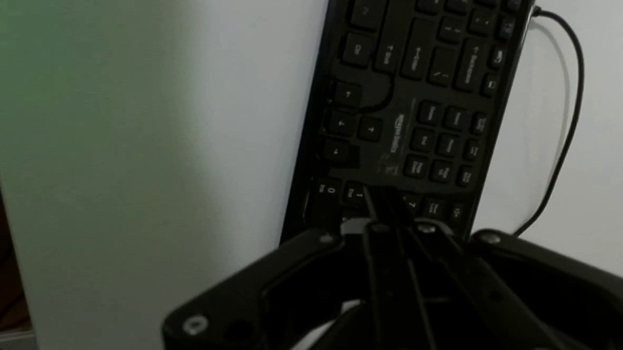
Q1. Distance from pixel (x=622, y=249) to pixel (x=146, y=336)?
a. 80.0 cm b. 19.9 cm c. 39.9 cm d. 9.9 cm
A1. c

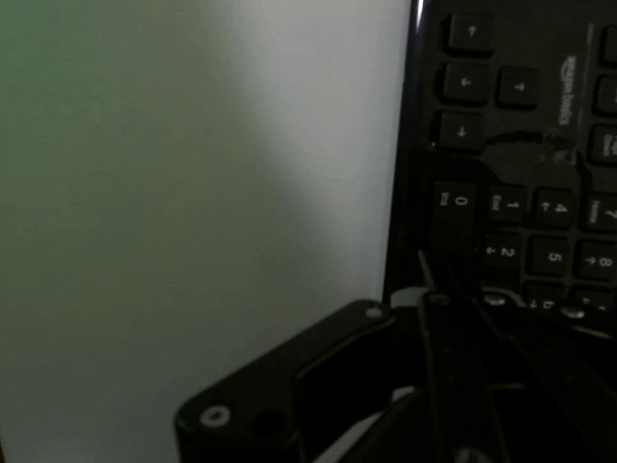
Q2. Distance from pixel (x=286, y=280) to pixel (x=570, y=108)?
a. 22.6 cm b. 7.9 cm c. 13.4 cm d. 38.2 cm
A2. c

